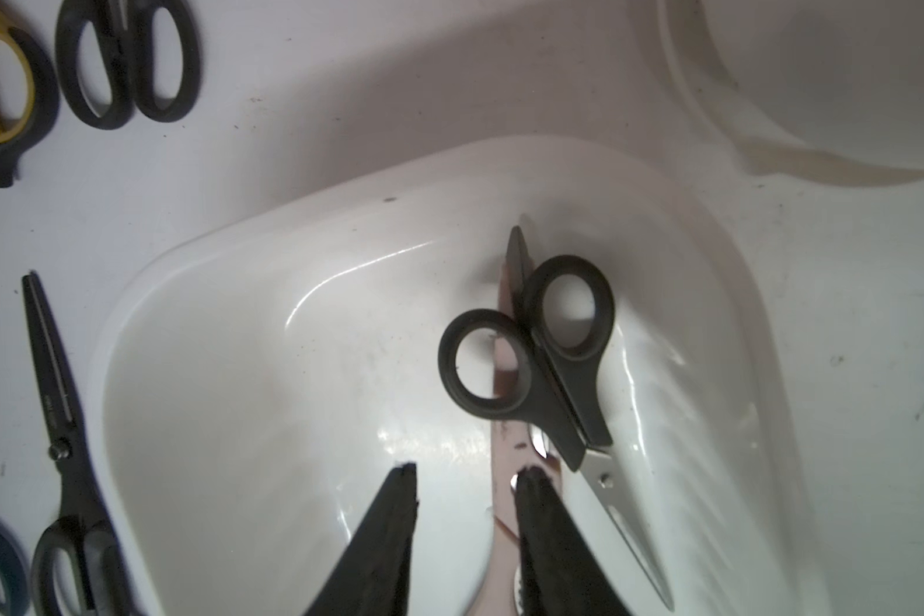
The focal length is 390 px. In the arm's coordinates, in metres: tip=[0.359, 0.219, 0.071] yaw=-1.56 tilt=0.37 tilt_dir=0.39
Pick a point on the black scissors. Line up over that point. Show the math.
Black scissors: pixel (80, 534)
Where the gripper would land: (475, 409)
Error right in the picture: about -0.187 m
Error up in the picture: about -0.080 m
Picture right, in the arm's axes = (cos(yaw), sin(yaw)) = (cos(-1.56), sin(-1.56)) = (0.011, -1.000)
Picture up, in the arm's axes = (-sin(yaw), cos(yaw)) = (1.000, 0.011)
Move = error right * picture right + error up * picture up = -0.187 * (0.011, -1.000) + (-0.080) * (1.000, 0.011) = (-0.082, 0.186) m
Goal = tip + move = (0.359, 0.219) + (-0.082, 0.186) = (0.277, 0.405) m
Distance to move = sqrt((-0.082)^2 + 0.186^2) = 0.203 m
Lined up already (within 0.02 m)? 0.203 >= 0.02, so no
